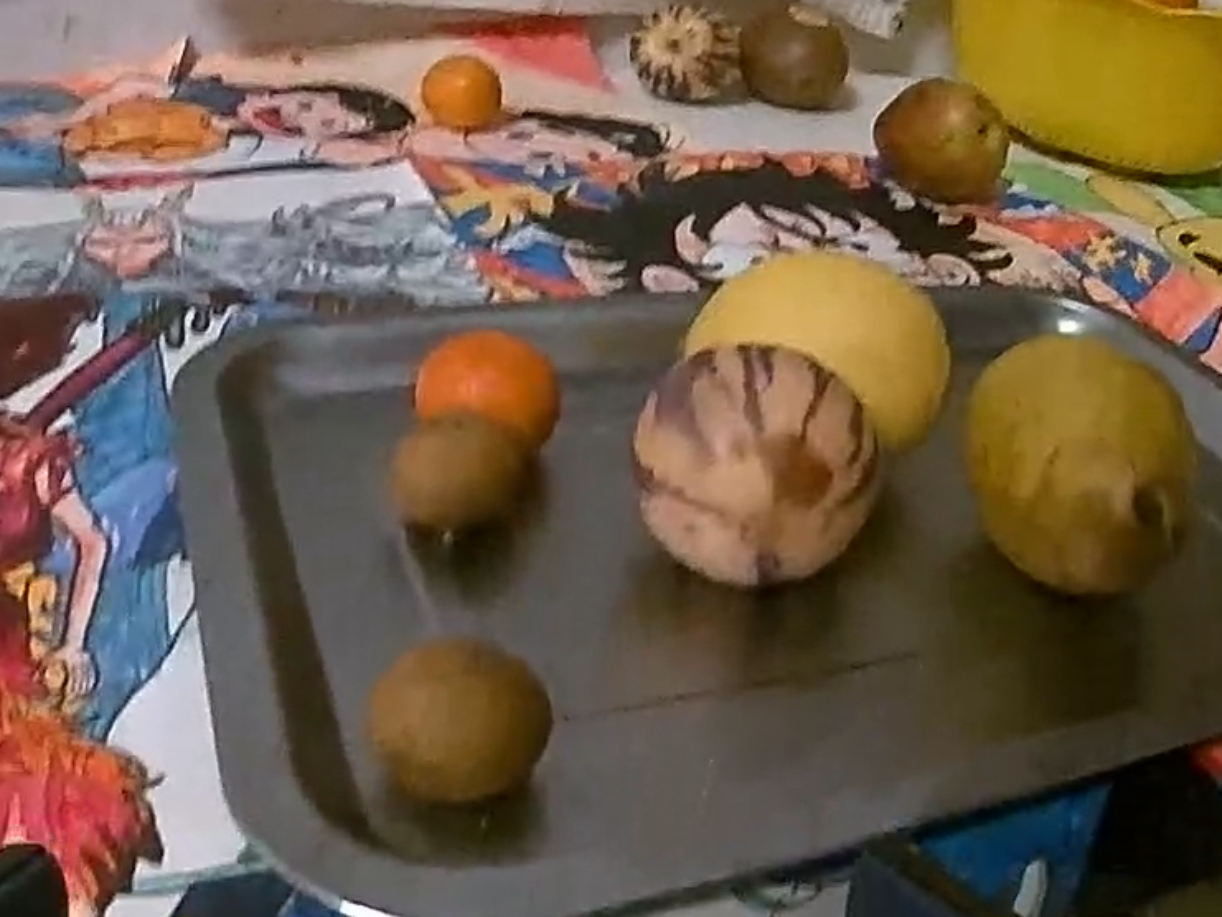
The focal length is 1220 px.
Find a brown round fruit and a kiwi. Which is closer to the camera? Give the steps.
Brown round fruit: pixel (459, 714), depth ≈ 18.8 cm
Kiwi: pixel (459, 469), depth ≈ 25.3 cm
Comparison: 18.8 < 25.3
Closer: brown round fruit
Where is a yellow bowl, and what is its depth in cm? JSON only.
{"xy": [1100, 75], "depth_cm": 49.0}
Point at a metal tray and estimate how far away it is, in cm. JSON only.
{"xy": [734, 738], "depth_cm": 21.8}
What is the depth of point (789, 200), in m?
0.445
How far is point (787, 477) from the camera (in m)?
0.224
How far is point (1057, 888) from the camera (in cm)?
18.3
